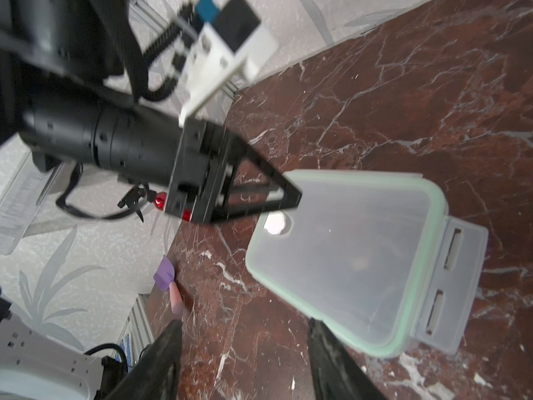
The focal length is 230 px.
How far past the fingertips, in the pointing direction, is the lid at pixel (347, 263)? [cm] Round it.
10

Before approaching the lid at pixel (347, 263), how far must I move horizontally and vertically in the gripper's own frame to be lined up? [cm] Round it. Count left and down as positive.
[-10, 5]

